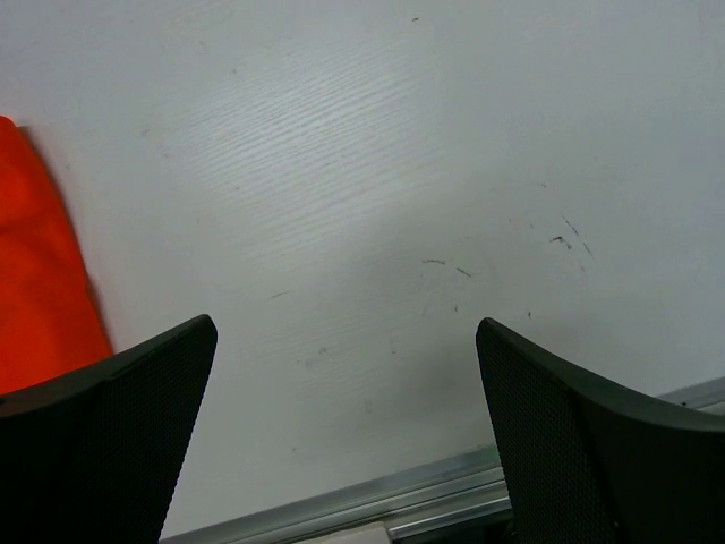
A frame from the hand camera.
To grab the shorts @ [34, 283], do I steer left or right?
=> left
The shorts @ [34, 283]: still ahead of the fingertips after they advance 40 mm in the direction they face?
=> yes
